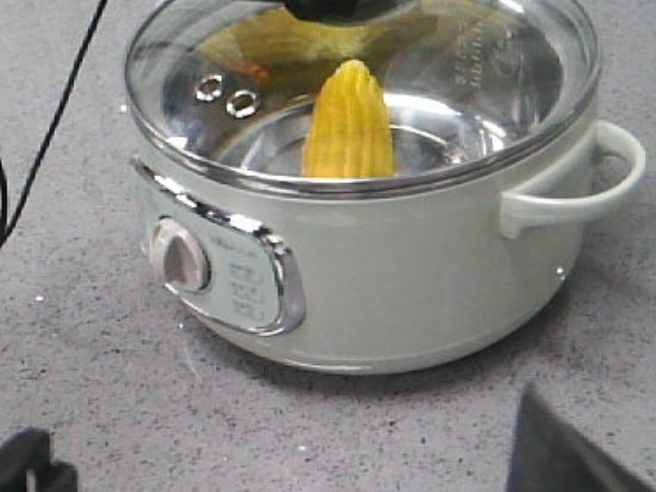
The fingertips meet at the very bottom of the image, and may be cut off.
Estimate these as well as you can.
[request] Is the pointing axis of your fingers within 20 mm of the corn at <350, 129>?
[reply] No.
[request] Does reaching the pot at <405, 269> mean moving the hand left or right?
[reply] Hmm, right.
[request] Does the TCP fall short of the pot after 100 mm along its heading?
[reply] Yes.
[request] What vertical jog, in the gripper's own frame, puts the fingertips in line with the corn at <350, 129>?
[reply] It's 32 mm down in the gripper's frame.
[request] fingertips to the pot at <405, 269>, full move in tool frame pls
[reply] Shift 55 mm right, 72 mm down and 256 mm forward.
